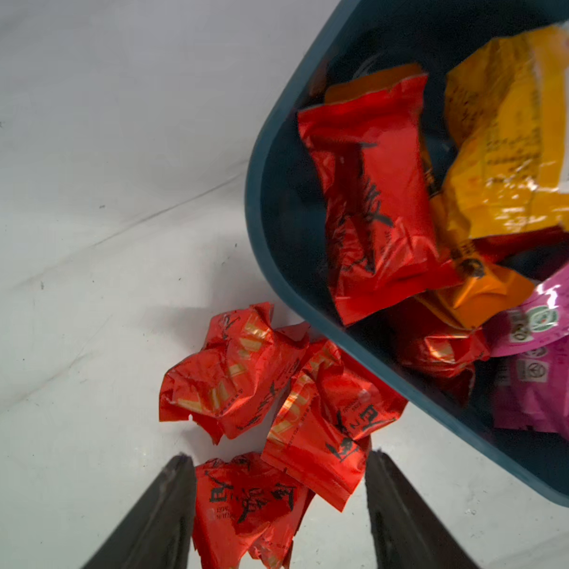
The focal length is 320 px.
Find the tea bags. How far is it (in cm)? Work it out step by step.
Pixel: (377, 197)
Edges: (358, 79), (401, 301)
Apparent size = sqrt((401 - 358)^2 + (301 - 79)^2) = 226 px
True size ≈ 8.8 cm
Depth = focal length * true size / apparent size = 320 * 8.8 / 226 = 12.5 cm
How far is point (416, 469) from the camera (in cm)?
21.3
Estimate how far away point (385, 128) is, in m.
0.12
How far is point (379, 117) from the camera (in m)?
0.12
